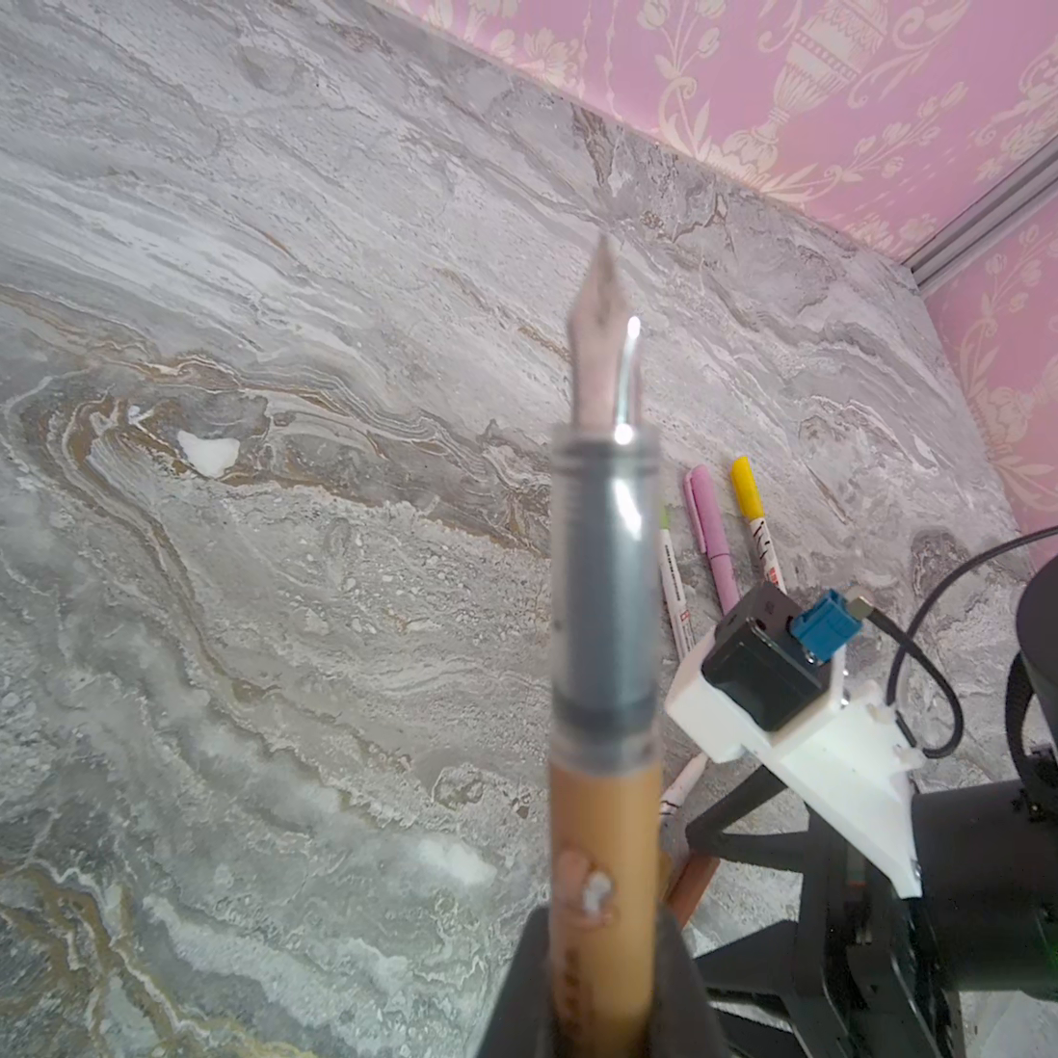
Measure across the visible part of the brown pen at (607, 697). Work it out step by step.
Real size ≈ 1.0 cm
Endpoints: (552, 697), (656, 697)
Apparent size = 656 − 552 = 104 px
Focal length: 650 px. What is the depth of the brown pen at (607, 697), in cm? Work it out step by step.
Distance from the camera = focal length × real size / apparent size = 650 × 1.0 / 104 = 6.2 cm
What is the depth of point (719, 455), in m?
0.44
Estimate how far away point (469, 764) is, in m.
0.27
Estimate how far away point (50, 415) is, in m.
0.23
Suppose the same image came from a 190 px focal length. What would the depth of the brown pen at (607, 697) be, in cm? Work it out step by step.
Distance from the camera = focal length × real size / apparent size = 190 × 1.0 / 104 = 1.8 cm
